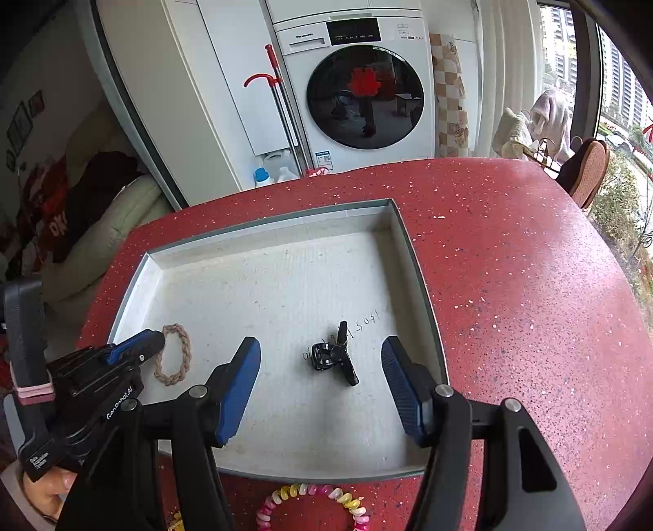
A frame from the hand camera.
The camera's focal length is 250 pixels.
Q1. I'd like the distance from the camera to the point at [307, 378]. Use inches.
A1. 6.5 in

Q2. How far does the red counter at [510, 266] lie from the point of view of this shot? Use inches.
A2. 7.2 in

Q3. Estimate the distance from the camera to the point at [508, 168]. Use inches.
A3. 10.5 in

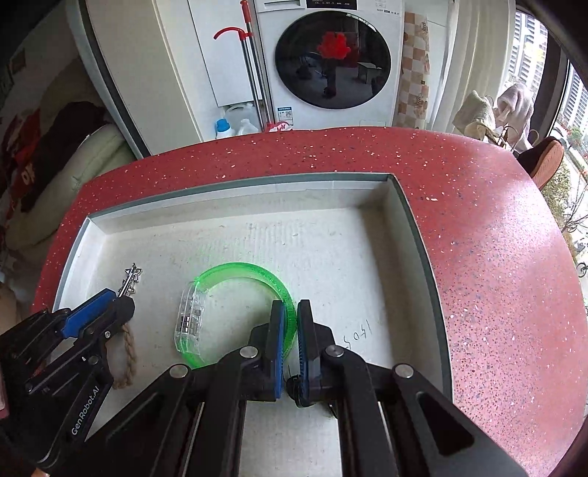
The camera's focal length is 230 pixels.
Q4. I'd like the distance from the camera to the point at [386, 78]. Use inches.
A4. 30.5 in

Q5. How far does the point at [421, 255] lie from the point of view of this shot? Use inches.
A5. 4.5 in

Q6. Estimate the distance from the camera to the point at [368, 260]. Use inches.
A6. 5.8 in

